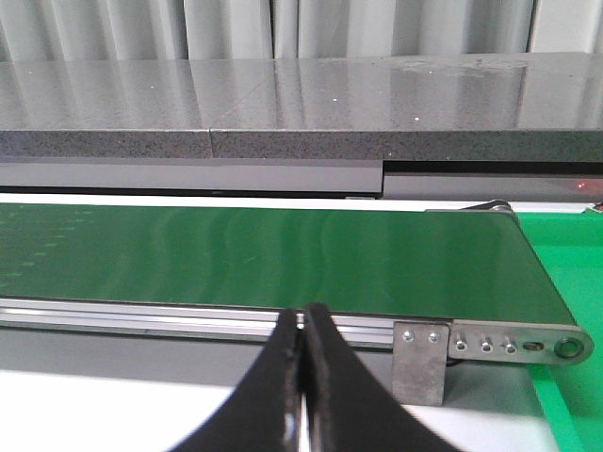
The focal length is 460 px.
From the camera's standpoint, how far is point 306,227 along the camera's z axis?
403 millimetres

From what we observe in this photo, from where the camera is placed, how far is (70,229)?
1.382ft

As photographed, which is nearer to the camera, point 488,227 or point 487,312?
point 487,312

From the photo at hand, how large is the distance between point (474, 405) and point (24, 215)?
42.9 centimetres

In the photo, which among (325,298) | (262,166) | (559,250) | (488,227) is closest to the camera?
(325,298)

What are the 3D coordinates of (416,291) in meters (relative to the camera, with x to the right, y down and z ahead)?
(0.076, 0.051, 0.314)

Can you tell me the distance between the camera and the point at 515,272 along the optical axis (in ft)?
1.080

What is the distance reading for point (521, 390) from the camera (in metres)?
0.323

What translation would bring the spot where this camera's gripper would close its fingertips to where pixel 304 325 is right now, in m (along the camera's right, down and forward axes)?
(-0.001, -0.007, -0.013)

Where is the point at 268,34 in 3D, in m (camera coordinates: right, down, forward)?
(-0.090, -0.451, 1.149)

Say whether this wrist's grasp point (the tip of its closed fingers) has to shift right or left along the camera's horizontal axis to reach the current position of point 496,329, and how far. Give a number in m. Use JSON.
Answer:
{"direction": "right", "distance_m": 0.114}

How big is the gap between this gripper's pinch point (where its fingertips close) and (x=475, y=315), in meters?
0.203

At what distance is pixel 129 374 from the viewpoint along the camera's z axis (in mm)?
352

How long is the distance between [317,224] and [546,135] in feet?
1.041

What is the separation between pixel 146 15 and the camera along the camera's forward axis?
1179 mm

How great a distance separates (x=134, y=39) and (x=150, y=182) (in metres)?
0.703

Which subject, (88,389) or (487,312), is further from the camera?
(88,389)

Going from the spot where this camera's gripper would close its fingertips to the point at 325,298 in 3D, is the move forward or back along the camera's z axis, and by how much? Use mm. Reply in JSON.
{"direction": "forward", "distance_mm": 197}

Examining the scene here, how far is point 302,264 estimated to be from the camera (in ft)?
1.158

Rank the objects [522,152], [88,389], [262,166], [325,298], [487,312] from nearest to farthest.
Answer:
[487,312]
[325,298]
[88,389]
[522,152]
[262,166]

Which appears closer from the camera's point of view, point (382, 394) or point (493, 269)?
point (382, 394)

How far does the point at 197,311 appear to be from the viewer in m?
0.315

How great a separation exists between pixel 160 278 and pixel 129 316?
35 mm

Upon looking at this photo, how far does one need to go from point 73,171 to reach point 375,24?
0.771 m

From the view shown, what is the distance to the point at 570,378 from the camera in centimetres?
32.4

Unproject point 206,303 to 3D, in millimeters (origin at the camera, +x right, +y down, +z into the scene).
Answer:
(-68, 60, 318)

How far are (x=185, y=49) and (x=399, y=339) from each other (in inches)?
43.53
